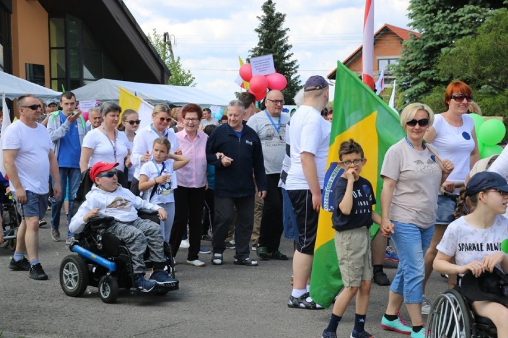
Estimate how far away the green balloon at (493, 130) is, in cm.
766.0
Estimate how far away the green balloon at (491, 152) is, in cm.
778.9
